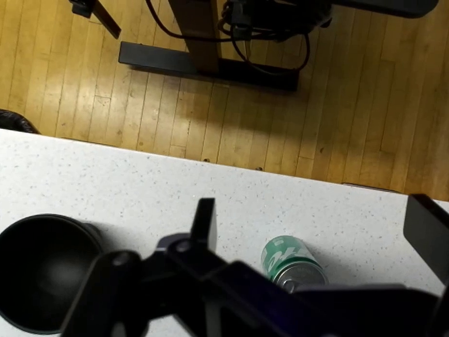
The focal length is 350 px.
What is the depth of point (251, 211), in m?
0.430
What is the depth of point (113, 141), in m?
1.260
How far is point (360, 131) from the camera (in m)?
1.281
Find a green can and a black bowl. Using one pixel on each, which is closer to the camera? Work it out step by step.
Green can: at (288, 254), depth ≈ 35.3 cm
Black bowl: at (36, 273), depth ≈ 39.7 cm
Compare the depths: 35.3 < 39.7
Closer to the camera: green can
